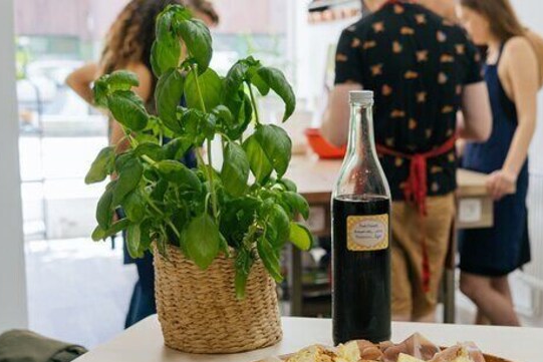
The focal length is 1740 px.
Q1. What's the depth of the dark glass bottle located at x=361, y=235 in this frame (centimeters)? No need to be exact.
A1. Approx. 206 cm

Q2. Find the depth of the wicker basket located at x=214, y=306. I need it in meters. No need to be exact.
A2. Approx. 2.10 m

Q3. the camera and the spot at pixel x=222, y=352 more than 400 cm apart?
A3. Nope

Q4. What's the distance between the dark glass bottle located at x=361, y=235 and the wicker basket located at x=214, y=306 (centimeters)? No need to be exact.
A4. Approx. 20 cm

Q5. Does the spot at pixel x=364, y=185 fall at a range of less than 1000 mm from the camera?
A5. Nope

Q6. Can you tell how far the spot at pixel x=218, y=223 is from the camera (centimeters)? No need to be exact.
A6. Approx. 207 cm

